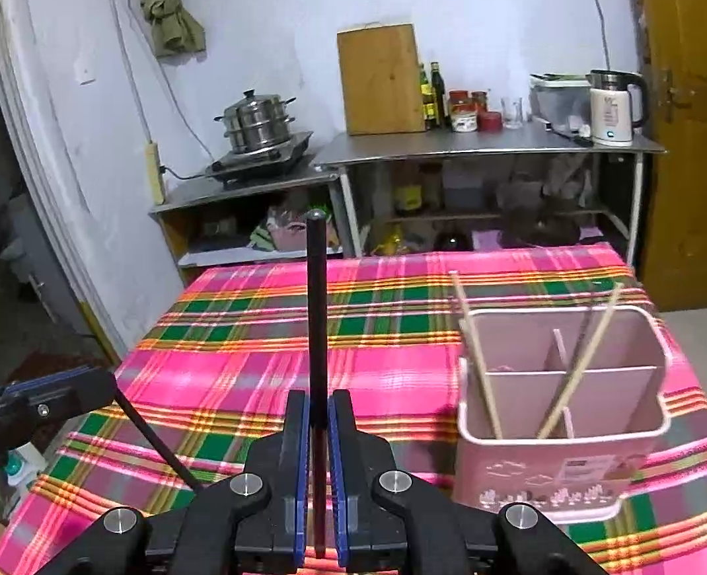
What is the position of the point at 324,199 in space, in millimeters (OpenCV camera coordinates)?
(-96, -301, 1376)

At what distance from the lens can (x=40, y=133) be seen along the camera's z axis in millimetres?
946

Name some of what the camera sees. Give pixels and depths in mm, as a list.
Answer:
- steamer pot [256,123]: 1347 mm
- white kettle [613,110]: 983 mm
- wooden board [377,78]: 1453 mm
- pink divided holder [514,462]: 230 mm
- steel counter [488,150]: 1145 mm

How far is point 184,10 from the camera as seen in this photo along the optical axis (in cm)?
137.3

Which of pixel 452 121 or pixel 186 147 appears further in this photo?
pixel 186 147

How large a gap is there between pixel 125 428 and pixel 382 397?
31.4 centimetres

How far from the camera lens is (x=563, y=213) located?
1.413 metres

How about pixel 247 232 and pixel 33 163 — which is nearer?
pixel 33 163

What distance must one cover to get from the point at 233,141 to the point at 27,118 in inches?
30.16

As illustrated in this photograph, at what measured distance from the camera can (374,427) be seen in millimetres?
384

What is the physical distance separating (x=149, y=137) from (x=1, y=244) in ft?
6.997

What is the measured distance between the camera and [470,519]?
0.070 m

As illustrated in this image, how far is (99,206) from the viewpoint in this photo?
1.168m

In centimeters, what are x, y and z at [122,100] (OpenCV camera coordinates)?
(-82.9, -70.5, 120.6)

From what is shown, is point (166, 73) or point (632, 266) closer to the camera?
point (632, 266)

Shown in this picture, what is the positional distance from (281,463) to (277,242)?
1.383 metres

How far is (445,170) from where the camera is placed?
152.6 cm

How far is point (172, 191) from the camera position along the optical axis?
149.2cm
